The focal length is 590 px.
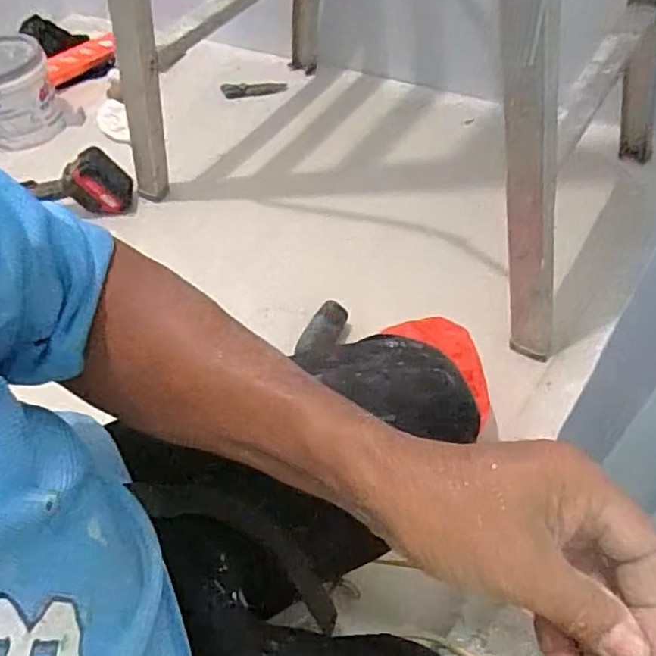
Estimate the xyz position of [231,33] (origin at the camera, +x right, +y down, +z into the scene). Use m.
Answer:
(-0.236, -0.721, 1.456)

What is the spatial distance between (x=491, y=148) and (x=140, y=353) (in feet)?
3.366

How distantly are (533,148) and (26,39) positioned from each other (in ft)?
3.918

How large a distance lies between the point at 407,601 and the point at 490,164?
83.8cm

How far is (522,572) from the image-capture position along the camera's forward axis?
0.239 meters

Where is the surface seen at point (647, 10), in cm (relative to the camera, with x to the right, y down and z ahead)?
(49.0, -48.6, 89.7)

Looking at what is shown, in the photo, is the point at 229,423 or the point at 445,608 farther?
the point at 445,608

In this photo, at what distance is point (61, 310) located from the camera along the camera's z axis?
32.6 centimetres

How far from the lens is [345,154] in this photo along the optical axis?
4.186ft

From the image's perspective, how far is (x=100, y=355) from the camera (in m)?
0.336

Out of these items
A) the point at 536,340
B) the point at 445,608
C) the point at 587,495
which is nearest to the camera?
the point at 587,495

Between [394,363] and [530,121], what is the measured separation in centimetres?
36.1

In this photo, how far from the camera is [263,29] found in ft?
4.598

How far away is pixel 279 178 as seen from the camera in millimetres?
1210

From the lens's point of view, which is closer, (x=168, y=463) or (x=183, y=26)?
(x=168, y=463)

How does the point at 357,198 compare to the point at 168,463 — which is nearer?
the point at 168,463

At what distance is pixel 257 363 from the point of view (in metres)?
0.319

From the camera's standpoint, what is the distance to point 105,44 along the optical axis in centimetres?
158.9

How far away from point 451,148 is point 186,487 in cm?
99.4

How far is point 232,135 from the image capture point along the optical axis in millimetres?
1490

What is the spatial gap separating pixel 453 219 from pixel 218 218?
463mm

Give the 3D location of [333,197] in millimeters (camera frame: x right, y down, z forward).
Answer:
(12, -263, 1188)

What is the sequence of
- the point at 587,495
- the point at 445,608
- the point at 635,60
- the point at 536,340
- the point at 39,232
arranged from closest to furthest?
the point at 587,495
the point at 39,232
the point at 445,608
the point at 536,340
the point at 635,60
